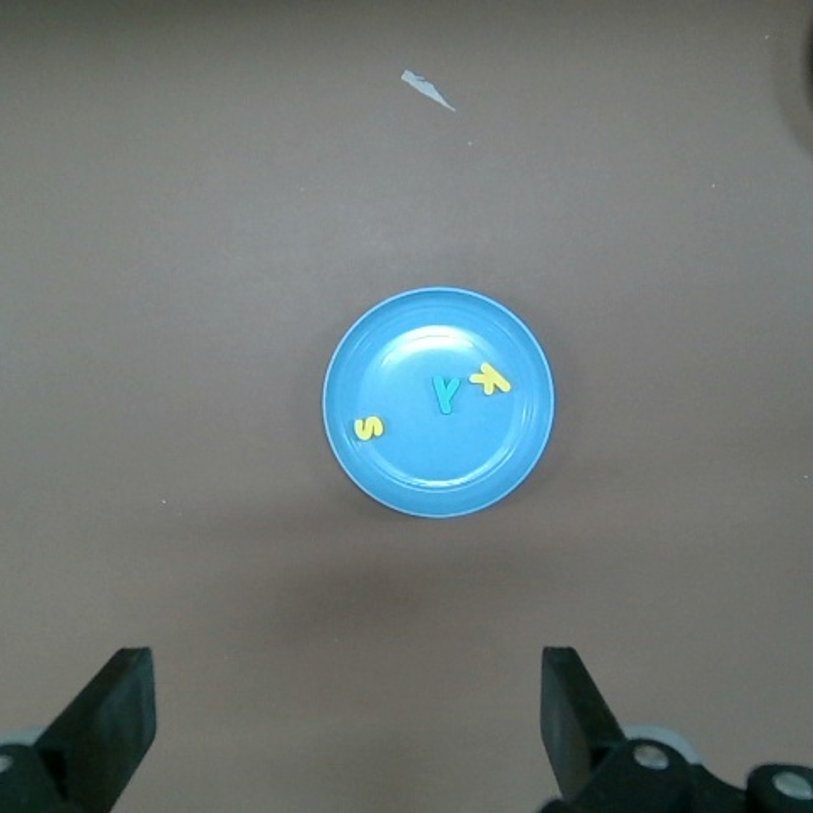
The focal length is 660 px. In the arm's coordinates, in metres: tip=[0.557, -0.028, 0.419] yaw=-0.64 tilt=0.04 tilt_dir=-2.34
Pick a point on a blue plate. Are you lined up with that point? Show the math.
Blue plate: pixel (437, 466)
Where the gripper would land: (382, 426)
Gap right in the image ≈ 0.048 m
Gap up in the image ≈ -0.038 m
Image right, in the arm's axes = (cos(yaw), sin(yaw)) = (cos(-0.64), sin(-0.64)) = (0.802, -0.597)
Image up, in the arm's axes = (-sin(yaw), cos(yaw)) = (0.597, 0.802)
Move = gap right × image right + gap up × image up = 0.048 × (0.802, -0.597) + (-0.038) × (0.597, 0.802) = (0.016, -0.059) m
New position = tip + move = (0.557, -0.028) + (0.016, -0.059) = (0.573, -0.087) m
Length of the move = √(0.016² + (-0.059)²) = 0.061 m
Lined up (within 0.02 m)? 0.061 ≥ 0.02, so no
